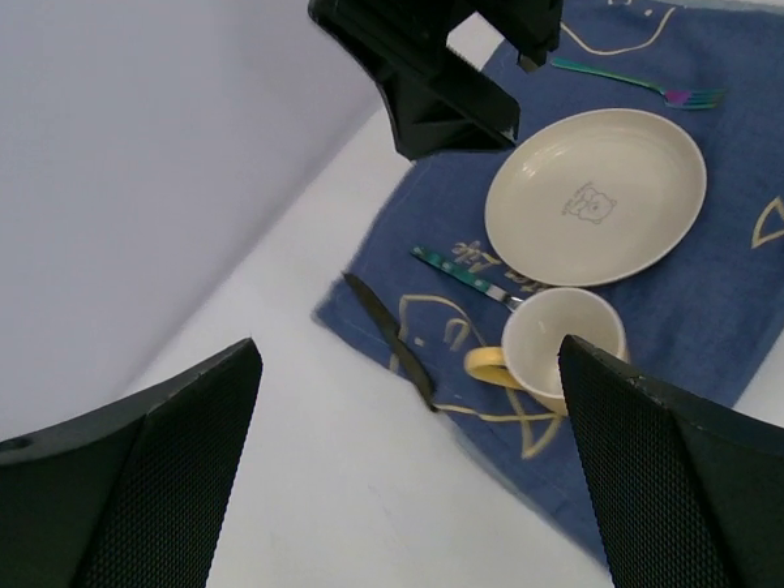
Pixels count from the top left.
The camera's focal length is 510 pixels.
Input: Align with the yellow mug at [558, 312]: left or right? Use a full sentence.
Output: The yellow mug at [558, 312] is positioned to the gripper's right.
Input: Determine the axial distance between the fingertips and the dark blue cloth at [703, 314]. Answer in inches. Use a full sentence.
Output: Measured along the approach axis, the fingertips are short of the dark blue cloth at [703, 314] by 6.1 inches.
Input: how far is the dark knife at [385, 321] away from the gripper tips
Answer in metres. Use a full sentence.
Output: From the end effector fingertips to the dark knife at [385, 321] it is 0.398 metres.
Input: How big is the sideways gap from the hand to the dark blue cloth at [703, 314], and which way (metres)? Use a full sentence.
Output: The side offset from the fingertips to the dark blue cloth at [703, 314] works out to 0.229 metres right.
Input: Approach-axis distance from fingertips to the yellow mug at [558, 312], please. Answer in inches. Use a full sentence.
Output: Measured along the approach axis, the fingertips are short of the yellow mug at [558, 312] by 5.8 inches.
